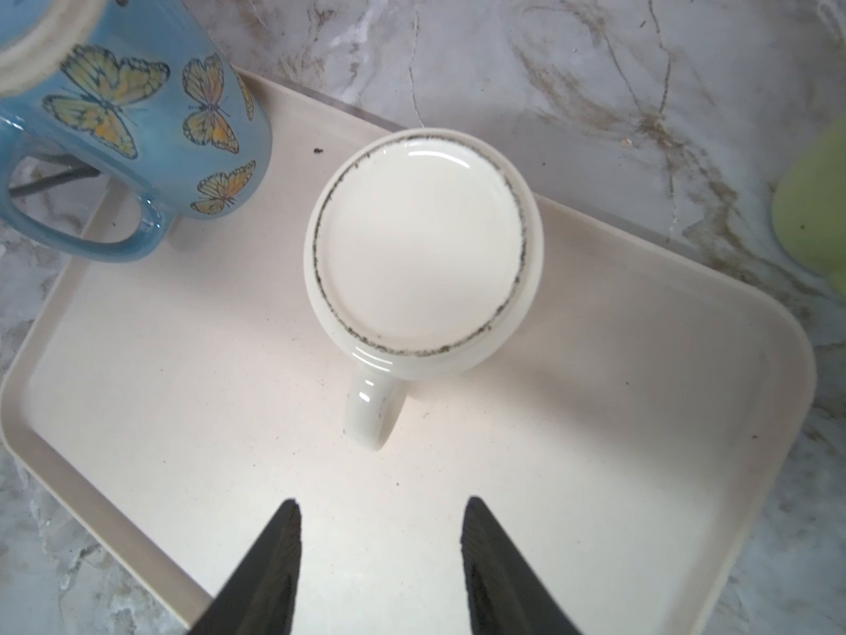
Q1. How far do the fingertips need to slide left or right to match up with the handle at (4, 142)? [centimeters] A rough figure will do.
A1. 15cm left

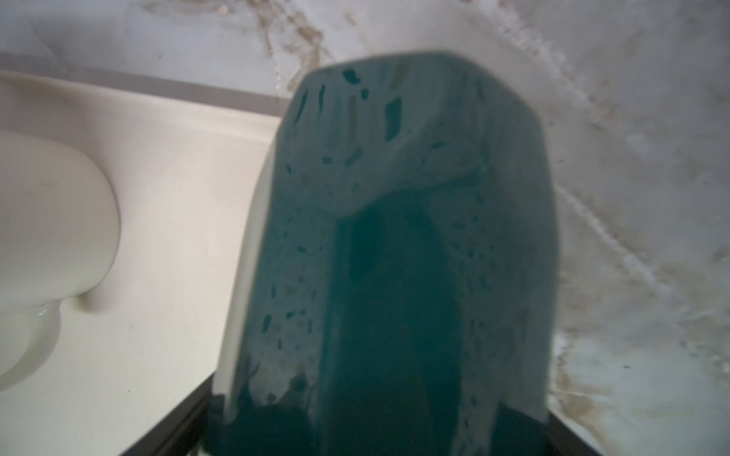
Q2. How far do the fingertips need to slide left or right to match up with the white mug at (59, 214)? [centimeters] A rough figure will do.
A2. 14cm left

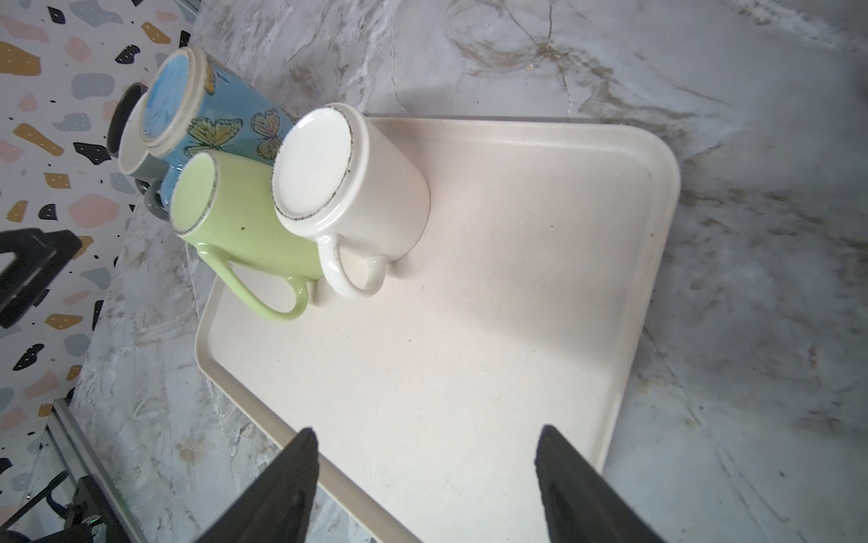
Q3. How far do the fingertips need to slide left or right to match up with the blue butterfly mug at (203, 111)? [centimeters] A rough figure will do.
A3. 16cm left

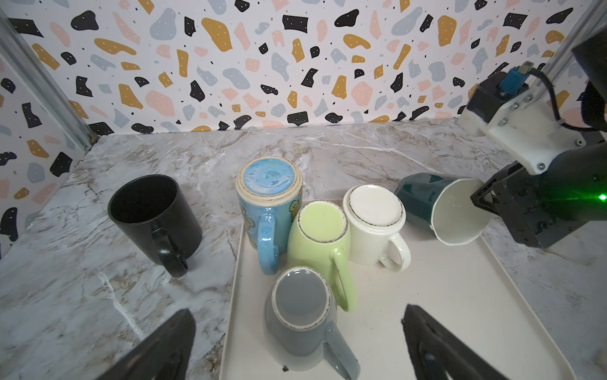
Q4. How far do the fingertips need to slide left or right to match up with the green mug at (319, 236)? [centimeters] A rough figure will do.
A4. 2cm right

